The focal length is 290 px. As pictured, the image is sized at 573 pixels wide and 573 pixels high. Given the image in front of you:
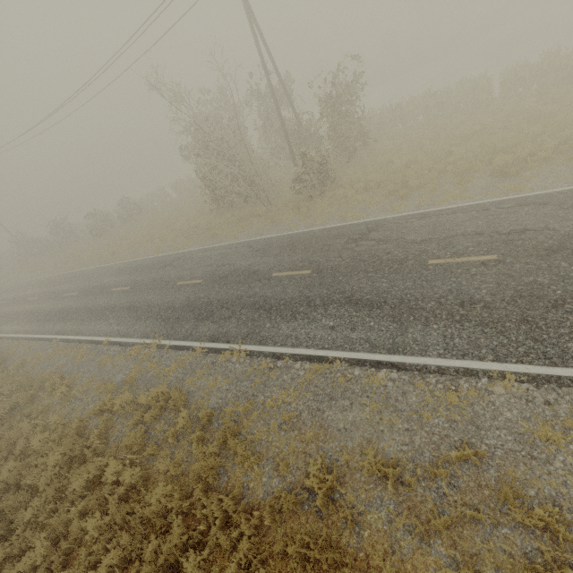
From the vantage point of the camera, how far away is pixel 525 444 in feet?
16.5

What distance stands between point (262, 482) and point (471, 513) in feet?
12.7

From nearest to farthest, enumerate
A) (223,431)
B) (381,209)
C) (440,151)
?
(223,431), (381,209), (440,151)

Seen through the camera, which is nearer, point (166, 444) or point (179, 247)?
point (166, 444)

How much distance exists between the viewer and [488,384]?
5.96 meters

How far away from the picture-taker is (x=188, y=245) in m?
19.2

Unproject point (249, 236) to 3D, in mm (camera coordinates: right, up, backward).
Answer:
(-2168, 2900, -16719)

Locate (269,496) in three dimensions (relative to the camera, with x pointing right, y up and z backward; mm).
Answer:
(-363, -4371, -5965)

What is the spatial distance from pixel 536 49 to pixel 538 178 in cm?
2658

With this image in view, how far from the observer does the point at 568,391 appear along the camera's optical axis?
535 cm

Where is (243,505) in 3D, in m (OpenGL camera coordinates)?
(-0.89, -4.60, -6.02)

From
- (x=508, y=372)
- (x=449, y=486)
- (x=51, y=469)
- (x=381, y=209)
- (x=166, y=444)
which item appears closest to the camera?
(x=449, y=486)

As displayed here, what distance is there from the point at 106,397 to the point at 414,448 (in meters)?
10.1

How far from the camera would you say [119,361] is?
1184cm

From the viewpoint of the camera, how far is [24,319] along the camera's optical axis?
65.1 ft

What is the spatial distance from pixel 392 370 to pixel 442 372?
42.4 inches

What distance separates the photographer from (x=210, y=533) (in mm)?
5633

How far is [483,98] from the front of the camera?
18188 millimetres

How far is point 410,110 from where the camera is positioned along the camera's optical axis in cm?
2150

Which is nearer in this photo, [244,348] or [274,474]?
[274,474]
